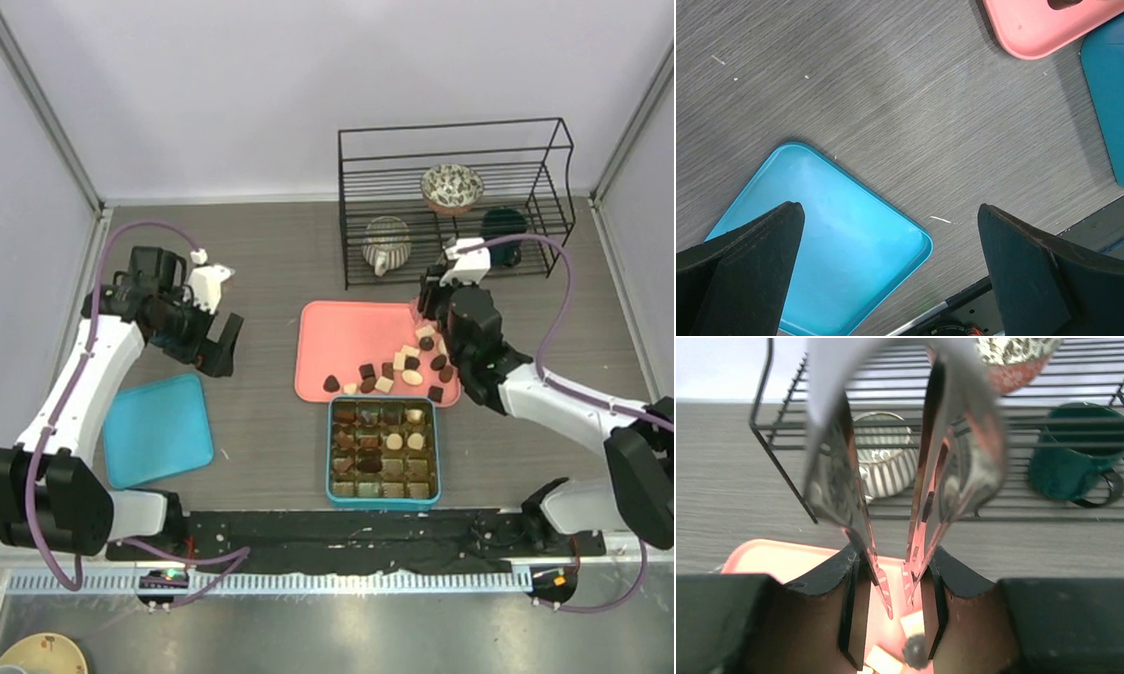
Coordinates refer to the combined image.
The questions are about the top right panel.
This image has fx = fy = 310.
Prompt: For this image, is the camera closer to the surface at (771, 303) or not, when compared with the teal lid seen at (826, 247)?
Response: yes

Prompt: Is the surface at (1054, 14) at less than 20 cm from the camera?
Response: no

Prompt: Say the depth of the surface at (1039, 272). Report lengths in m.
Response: 0.088 m, roughly.

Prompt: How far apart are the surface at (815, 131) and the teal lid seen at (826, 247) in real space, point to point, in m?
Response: Estimated: 0.120 m.

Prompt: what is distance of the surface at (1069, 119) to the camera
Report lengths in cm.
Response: Its depth is about 29.5 cm.

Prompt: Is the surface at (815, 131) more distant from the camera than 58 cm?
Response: no

